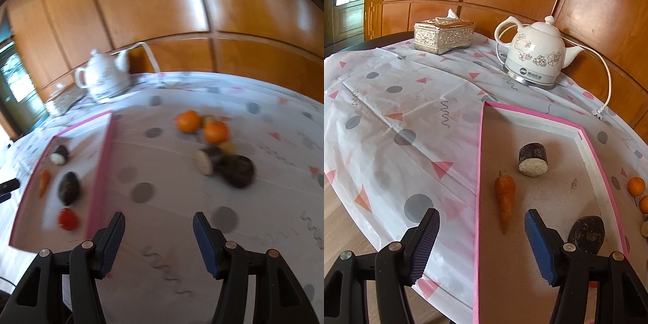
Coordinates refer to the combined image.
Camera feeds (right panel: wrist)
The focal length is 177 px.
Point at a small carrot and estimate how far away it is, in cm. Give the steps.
Pixel: (505, 199)
Edges: (504, 174), (508, 227)
Size in pixels = sqrt((508 - 504)^2 + (227 - 174)^2) = 53 px
Actual size: about 5.5 cm
Distance from the camera = focal length * actual size / size in pixels = 177 * 5.5 / 53 = 18.4 cm
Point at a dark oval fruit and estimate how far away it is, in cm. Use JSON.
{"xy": [588, 231], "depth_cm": 15.8}
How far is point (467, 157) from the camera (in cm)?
22.0
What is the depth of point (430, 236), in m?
0.10
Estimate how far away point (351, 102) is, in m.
0.24
